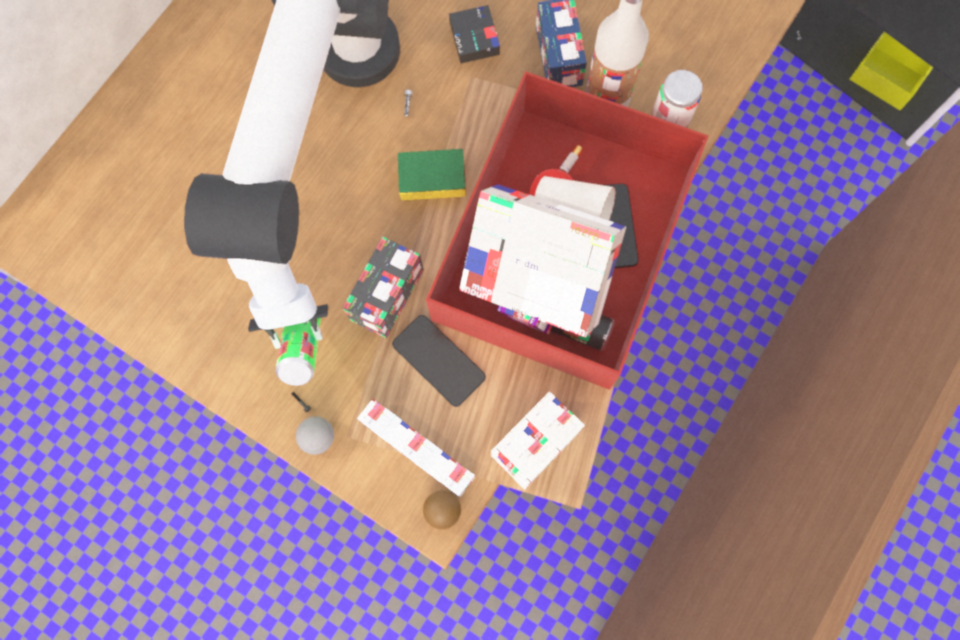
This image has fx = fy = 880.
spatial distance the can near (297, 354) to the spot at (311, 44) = 0.4 meters
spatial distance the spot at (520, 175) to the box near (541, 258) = 0.3 meters
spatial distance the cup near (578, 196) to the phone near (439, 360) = 0.3 meters
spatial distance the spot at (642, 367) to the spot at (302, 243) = 1.0 meters
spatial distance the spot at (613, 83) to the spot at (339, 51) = 0.5 meters
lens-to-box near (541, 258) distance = 1.2 meters
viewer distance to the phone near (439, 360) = 1.4 meters
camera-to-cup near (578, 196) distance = 1.3 meters
